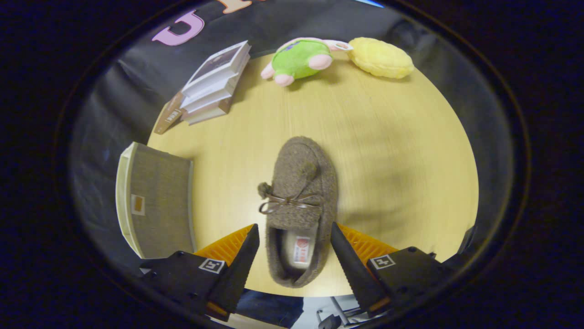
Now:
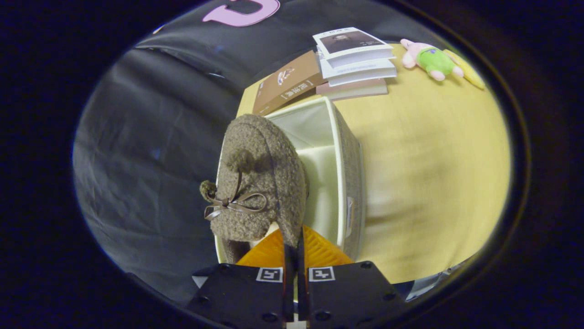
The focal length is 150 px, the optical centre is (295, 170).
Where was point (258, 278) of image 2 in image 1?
on the gripper
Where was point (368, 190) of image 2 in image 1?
[191, 198]
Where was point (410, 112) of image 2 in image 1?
[233, 130]
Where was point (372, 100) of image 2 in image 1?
[213, 122]
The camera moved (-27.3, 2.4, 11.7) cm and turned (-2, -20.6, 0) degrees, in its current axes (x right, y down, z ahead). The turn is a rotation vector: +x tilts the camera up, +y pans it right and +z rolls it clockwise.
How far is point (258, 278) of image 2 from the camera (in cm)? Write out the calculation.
Same point in image 1: it moves with the camera, so can't triangulate
Depth by eye ≈ 5.6 cm
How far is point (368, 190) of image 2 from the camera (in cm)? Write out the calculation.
Same point in image 1: (191, 198)
Lens distortion: too large to triangulate
Depth by eye ≈ 25.9 cm
